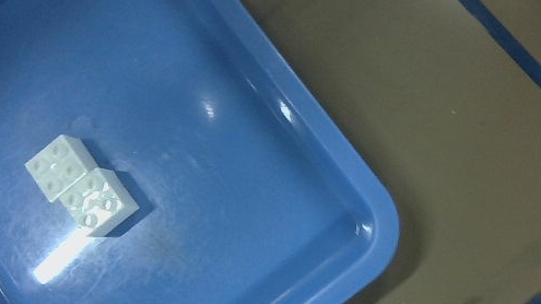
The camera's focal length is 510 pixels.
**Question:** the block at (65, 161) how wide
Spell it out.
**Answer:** Thirty-seven millimetres

